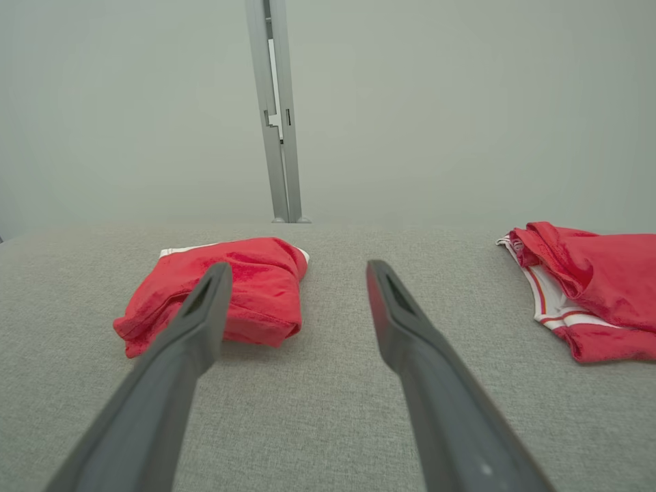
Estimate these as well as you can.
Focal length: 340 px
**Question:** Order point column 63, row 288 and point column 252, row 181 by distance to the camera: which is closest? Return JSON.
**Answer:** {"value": "point column 63, row 288"}

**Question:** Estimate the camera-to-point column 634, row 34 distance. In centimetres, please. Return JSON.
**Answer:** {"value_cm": 63.2}

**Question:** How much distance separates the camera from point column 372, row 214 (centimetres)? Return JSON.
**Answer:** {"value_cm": 84.9}

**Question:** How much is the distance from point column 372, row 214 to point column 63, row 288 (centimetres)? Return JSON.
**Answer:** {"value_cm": 65.3}

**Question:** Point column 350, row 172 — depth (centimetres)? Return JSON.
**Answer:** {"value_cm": 80.5}

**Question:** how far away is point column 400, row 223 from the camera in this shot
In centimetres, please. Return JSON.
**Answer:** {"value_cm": 84.5}

